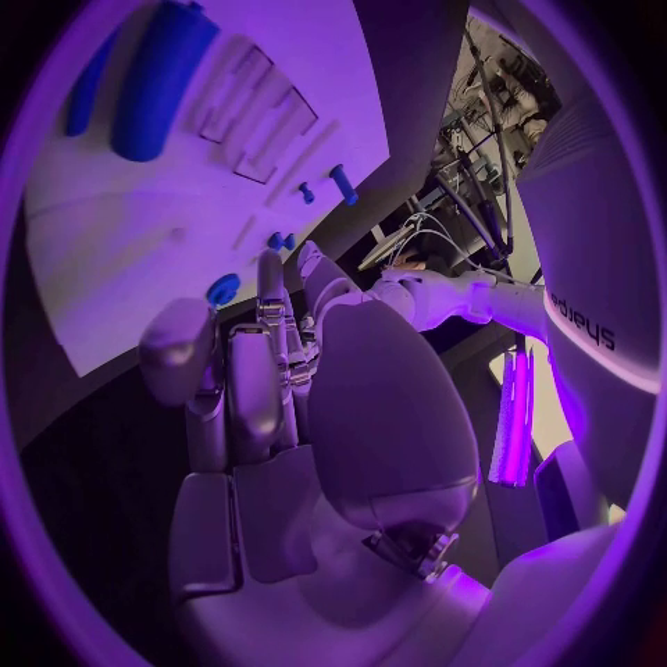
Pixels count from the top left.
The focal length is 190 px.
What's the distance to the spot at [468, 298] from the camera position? 40.4 centimetres
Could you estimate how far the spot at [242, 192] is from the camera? 15.2 centimetres
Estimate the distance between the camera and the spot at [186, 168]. 9.1 centimetres
